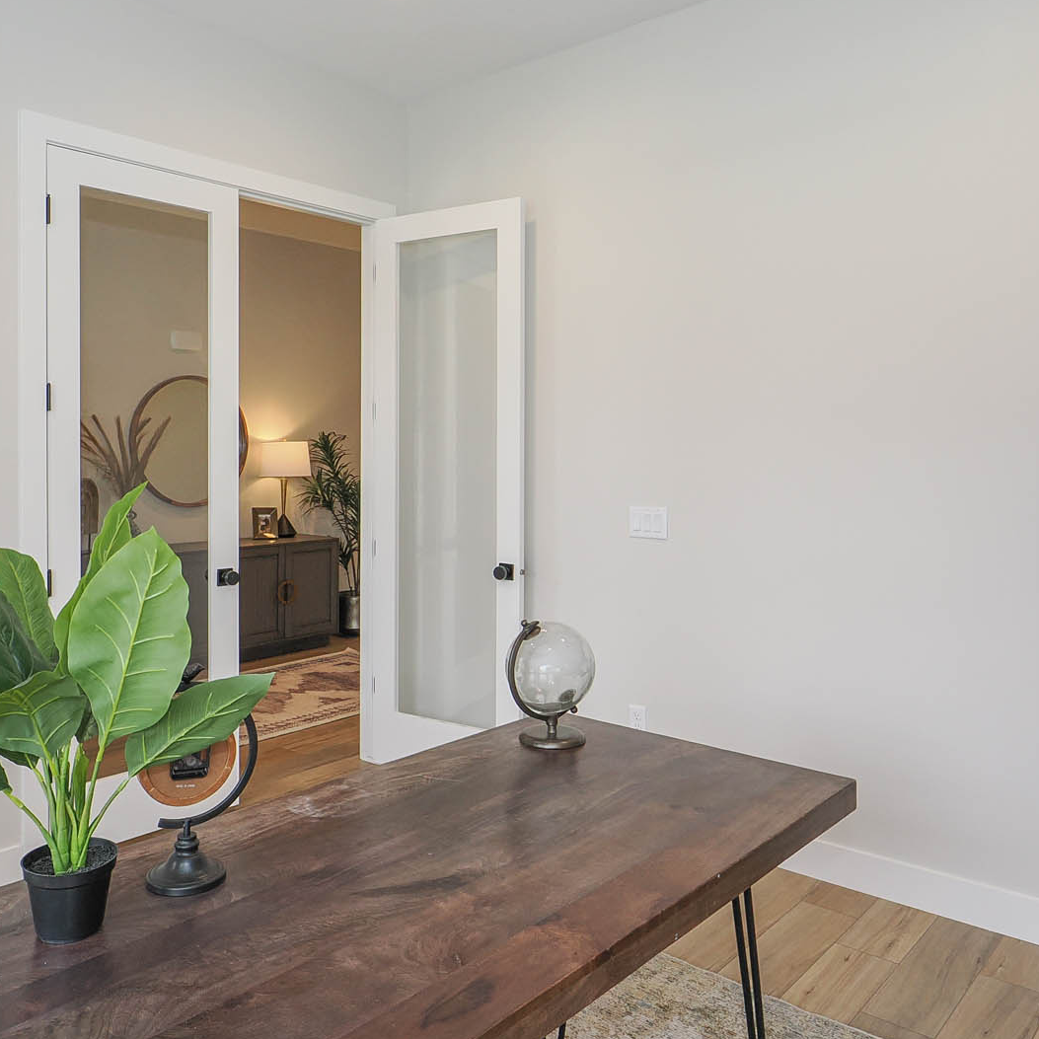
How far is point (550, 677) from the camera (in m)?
2.088
